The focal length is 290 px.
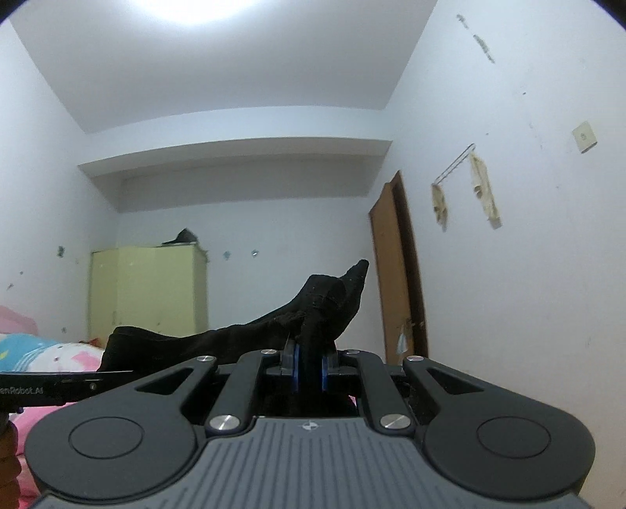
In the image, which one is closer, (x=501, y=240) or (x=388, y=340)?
(x=501, y=240)

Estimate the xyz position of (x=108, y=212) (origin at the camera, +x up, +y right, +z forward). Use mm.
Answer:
(550, -1964, 2331)

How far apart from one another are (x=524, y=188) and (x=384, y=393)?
1.277 metres

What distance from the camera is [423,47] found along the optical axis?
4.606 ft

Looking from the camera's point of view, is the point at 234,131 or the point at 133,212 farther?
the point at 133,212

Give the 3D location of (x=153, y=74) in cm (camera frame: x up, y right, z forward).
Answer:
(138.3, -111.5, 152.6)

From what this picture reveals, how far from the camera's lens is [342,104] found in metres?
2.178

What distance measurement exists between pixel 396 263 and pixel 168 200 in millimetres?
2225

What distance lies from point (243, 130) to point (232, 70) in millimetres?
510

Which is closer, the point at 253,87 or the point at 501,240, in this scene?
the point at 501,240

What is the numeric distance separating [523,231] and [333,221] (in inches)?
79.63

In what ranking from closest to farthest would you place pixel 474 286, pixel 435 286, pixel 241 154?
pixel 474 286 < pixel 435 286 < pixel 241 154

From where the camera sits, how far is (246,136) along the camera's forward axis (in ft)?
6.761

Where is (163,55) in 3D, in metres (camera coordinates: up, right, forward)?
(1.423, -0.978, 1.383)

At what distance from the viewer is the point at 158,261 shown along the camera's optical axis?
2.131 meters

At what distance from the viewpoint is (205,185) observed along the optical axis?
2720mm

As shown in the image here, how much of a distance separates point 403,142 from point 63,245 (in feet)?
8.972

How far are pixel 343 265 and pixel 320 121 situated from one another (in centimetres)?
134.5

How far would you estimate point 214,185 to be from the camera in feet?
8.983

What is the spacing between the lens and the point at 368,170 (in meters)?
2.791

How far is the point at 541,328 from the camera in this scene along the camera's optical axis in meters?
0.881

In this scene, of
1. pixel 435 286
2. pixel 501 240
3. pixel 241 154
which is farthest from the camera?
pixel 241 154

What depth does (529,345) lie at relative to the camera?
3.107 ft
